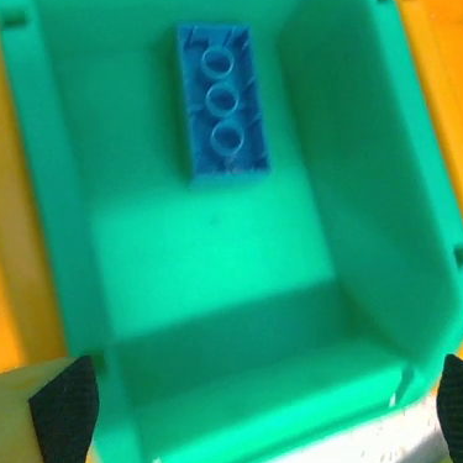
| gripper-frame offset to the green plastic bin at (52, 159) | left by 5.3 centimeters / up by 3.0 centimeters / forward by 4.2 centimeters |
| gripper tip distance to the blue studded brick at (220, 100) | 12.9 centimeters |
